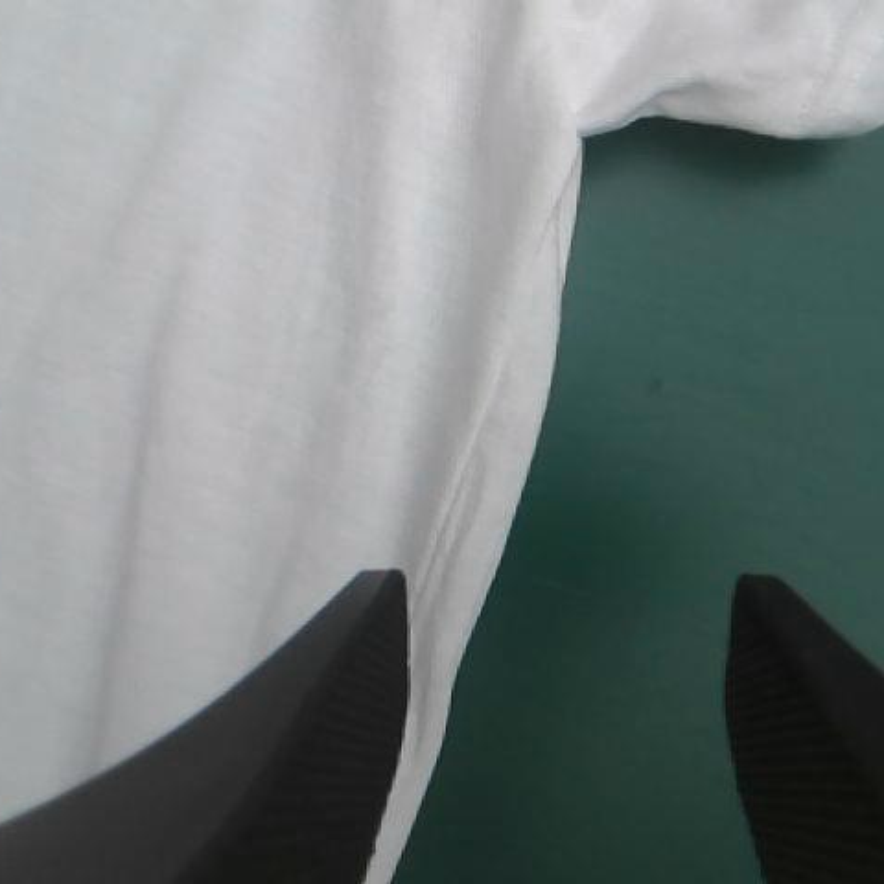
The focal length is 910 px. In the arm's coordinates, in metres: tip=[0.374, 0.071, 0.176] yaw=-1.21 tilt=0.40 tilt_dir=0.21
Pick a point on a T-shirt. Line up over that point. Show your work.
T-shirt: at (273, 225)
Going straight down, the gripper lands at: (539, 546)
Error right in the picture ~ -0.062 m
Error up in the picture ~ 0.073 m
Picture right, in the arm's axes = (cos(yaw), sin(yaw)) = (cos(-1.21), sin(-1.21)) = (0.353, -0.936)
Picture up, in the arm's axes = (-sin(yaw), cos(yaw)) = (0.936, 0.353)
Move = error right * picture right + error up * picture up = -0.062 * (0.353, -0.936) + 0.073 * (0.936, 0.353) = (0.046, 0.084) m
New position = tip + move = (0.374, 0.071) + (0.046, 0.084) = (0.420, 0.155) m
Distance to move = sqrt(0.046**2 + 0.084**2) = 0.096 m
Lined up before the move (within 0.02 m)? 0.096 >= 0.02, so no
